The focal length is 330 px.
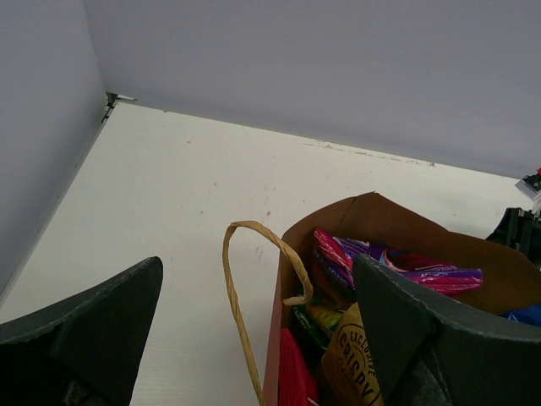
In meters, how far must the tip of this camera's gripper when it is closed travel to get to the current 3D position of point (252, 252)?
0.349

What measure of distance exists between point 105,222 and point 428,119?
2.020 feet

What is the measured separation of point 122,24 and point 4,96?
0.243 m

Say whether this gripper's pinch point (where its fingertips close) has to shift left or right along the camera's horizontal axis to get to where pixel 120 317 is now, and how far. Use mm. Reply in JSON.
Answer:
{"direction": "left", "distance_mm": 42}

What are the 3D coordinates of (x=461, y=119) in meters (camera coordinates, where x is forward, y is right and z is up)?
(0.653, 0.372, 0.172)

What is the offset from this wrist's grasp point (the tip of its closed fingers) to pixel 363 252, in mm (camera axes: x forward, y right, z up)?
(119, 79, -13)

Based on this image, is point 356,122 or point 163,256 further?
point 356,122

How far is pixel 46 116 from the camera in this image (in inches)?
18.68

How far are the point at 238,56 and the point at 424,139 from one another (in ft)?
1.367

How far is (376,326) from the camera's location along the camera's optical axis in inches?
4.62

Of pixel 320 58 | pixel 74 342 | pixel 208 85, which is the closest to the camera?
pixel 74 342

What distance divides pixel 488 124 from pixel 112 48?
0.732 meters

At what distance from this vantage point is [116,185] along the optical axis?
0.517m

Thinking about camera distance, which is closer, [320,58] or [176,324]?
[176,324]

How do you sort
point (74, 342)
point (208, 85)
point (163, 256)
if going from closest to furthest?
point (74, 342) < point (163, 256) < point (208, 85)

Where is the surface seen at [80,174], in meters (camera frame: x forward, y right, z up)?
(0.515, -0.308, 0.049)

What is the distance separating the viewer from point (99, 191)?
1.654 ft

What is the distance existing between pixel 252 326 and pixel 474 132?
0.593 metres

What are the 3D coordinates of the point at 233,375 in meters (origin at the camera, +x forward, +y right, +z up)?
(0.389, -0.050, -0.201)

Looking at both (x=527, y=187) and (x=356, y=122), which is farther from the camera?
(x=356, y=122)

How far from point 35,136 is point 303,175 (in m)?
0.419

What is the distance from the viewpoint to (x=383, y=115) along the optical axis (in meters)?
0.656

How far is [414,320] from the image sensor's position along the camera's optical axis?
0.087 meters

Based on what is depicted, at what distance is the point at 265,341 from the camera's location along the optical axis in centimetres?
41.9

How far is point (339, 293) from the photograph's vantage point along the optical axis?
0.911ft

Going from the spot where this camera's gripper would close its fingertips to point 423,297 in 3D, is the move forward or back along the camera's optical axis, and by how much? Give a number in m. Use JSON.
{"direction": "back", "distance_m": 0.055}

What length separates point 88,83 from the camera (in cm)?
57.9
